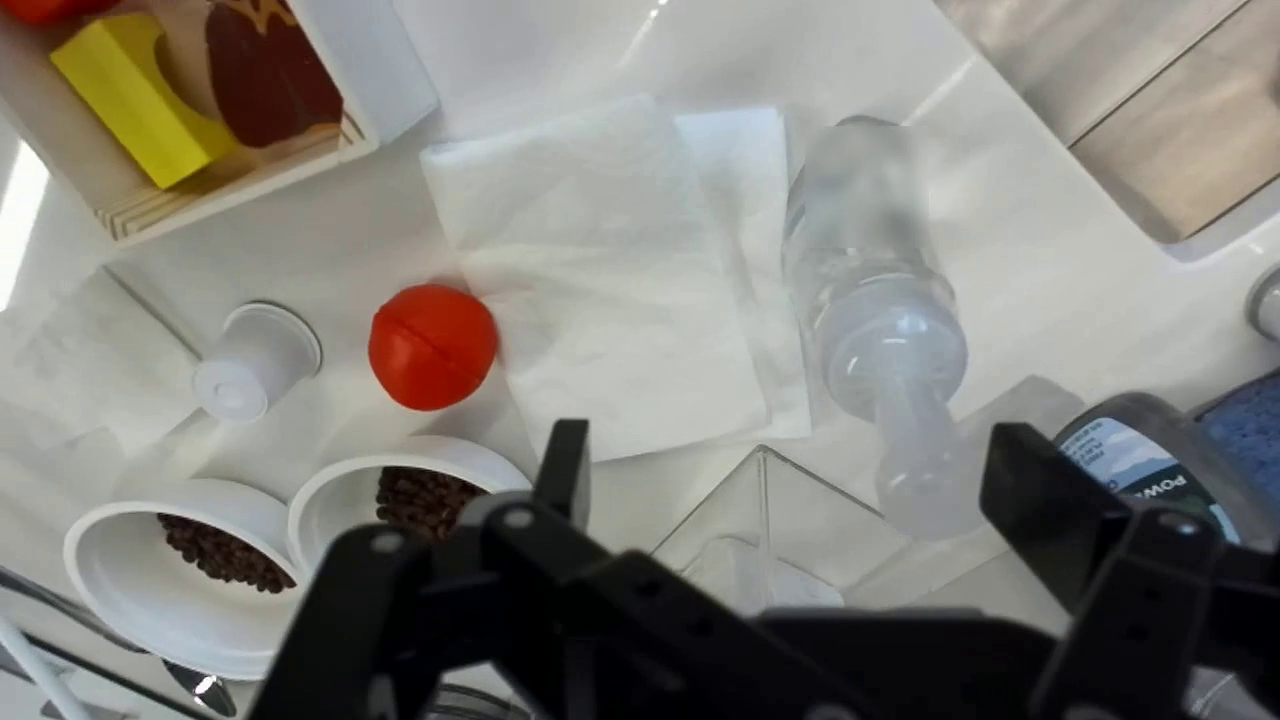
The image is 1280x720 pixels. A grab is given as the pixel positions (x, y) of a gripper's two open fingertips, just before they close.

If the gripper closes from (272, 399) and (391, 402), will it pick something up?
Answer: No

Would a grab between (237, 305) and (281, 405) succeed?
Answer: Yes

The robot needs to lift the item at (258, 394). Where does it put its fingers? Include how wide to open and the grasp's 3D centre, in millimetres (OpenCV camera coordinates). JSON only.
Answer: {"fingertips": [[209, 315], [310, 395]], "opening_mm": 62, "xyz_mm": [-198, -4, 378]}

